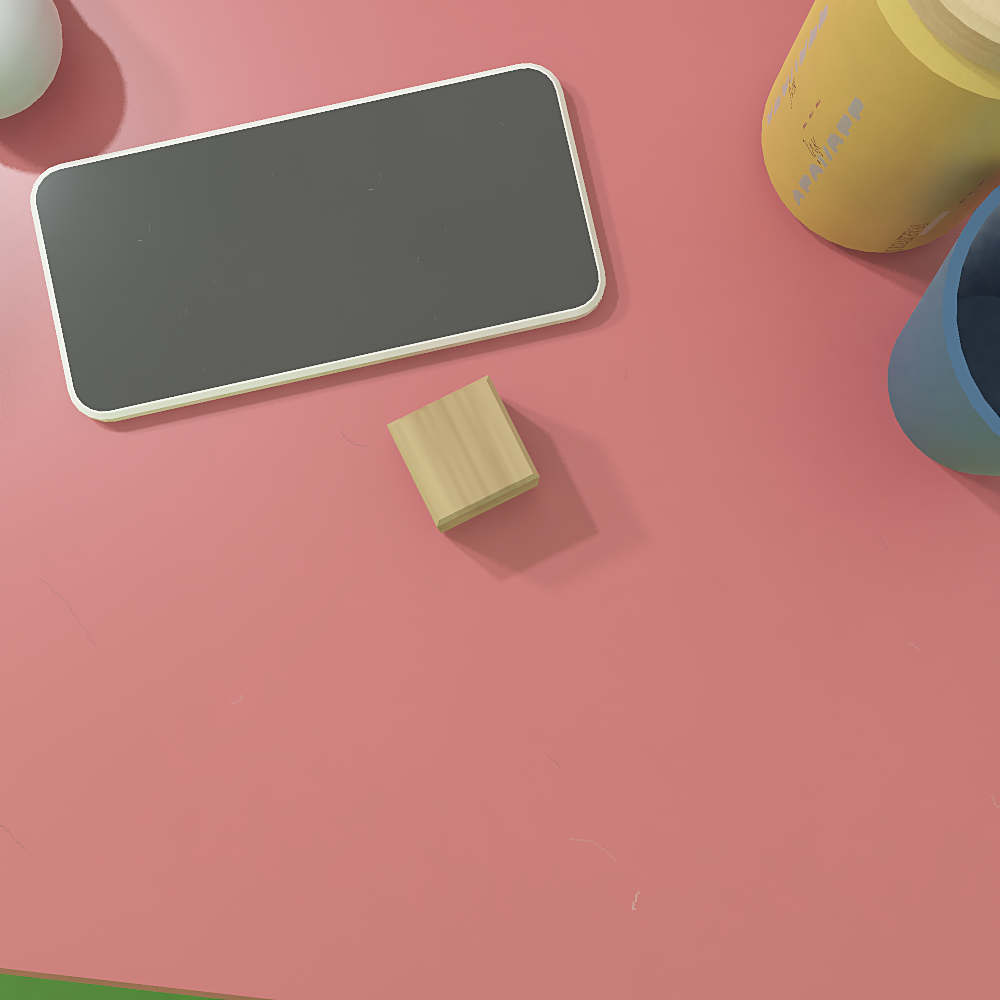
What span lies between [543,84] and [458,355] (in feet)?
0.257

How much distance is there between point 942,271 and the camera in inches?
13.85

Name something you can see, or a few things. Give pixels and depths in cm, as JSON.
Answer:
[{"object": "block", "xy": [464, 454], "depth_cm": 40.4}]

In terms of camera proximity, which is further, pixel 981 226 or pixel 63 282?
pixel 63 282

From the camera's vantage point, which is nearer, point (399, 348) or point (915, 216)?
point (915, 216)

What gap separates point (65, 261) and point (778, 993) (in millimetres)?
278

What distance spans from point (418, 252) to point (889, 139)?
0.136 meters

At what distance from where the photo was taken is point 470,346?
1.431ft

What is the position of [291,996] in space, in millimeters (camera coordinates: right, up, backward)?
(-56, -134, -422)

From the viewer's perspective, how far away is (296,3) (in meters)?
0.444

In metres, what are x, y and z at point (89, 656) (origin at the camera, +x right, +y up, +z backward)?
(-0.113, -0.043, -0.430)

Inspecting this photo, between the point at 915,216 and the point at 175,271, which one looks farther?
the point at 175,271

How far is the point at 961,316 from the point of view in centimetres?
43.2

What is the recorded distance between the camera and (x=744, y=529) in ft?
1.417

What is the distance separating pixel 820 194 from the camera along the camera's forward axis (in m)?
0.406

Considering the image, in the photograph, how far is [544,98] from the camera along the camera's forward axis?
433 millimetres

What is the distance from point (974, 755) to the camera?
427 mm

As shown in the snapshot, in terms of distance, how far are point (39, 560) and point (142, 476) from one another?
0.036 m
